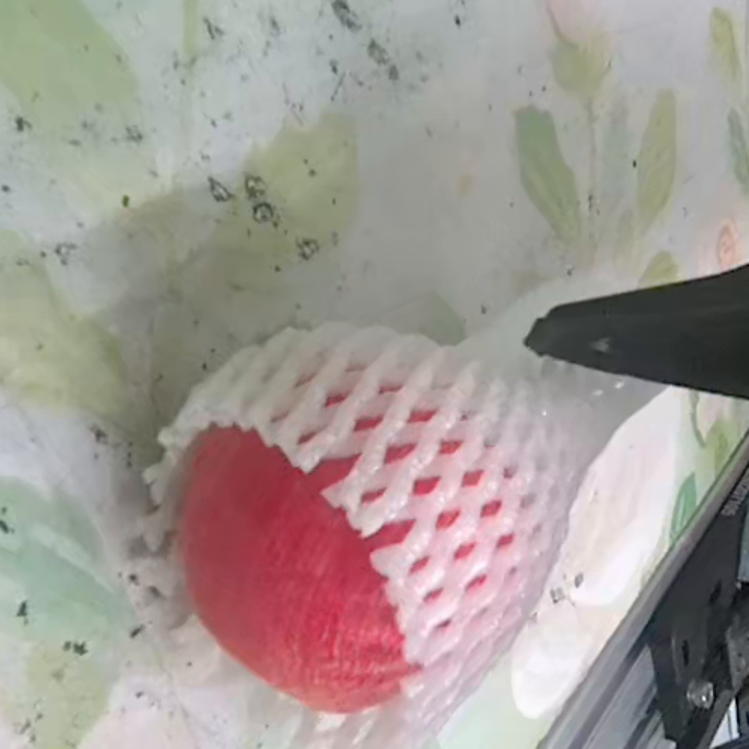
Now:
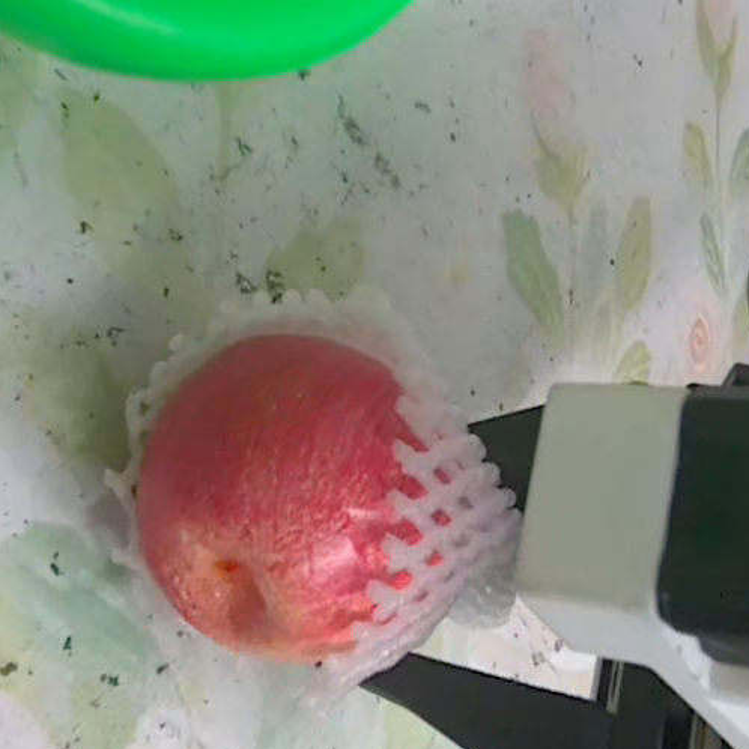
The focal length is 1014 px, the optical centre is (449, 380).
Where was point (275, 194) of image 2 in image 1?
[253, 86]
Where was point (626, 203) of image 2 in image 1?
[649, 98]
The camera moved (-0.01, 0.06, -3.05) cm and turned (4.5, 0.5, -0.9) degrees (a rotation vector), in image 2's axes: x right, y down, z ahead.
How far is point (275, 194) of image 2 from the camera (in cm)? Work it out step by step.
In image 1: (253, 86)
Lens distortion: small, but non-square pixels can throw off triangulation
Depth ≈ 25.0 cm
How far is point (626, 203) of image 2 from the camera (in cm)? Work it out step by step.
In image 1: (649, 98)
Lens distortion: small, but non-square pixels can throw off triangulation
Depth ≈ 41.2 cm
